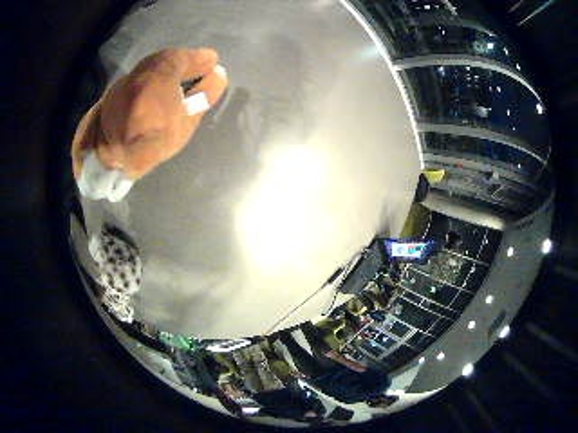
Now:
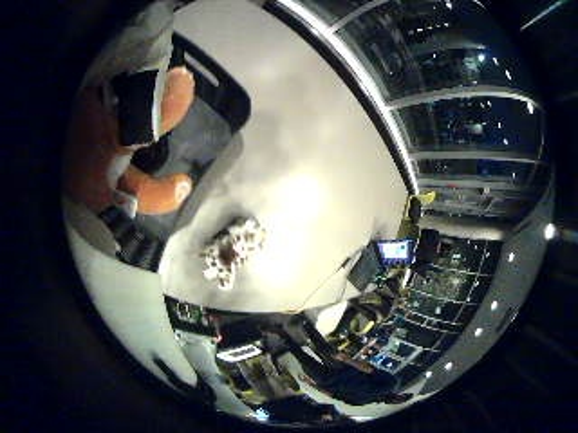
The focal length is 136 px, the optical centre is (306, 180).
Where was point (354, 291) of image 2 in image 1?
[347, 296]
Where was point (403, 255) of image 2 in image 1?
[417, 254]
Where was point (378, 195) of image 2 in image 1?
[391, 169]
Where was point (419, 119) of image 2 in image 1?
[428, 89]
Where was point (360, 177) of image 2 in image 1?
[364, 134]
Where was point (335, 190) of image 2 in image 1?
[306, 155]
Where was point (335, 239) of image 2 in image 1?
[312, 250]
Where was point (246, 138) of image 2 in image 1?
out of view
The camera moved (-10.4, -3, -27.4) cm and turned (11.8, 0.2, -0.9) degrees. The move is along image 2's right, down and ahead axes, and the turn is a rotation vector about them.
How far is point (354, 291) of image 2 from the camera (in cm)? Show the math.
Match in image 1: (347, 296)
Lens distortion: too large to triangulate
Estimated depth ≈ 66.2 cm
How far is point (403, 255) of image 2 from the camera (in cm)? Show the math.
Match in image 1: (417, 254)
Lens distortion: too large to triangulate
Estimated depth ≈ 64.1 cm
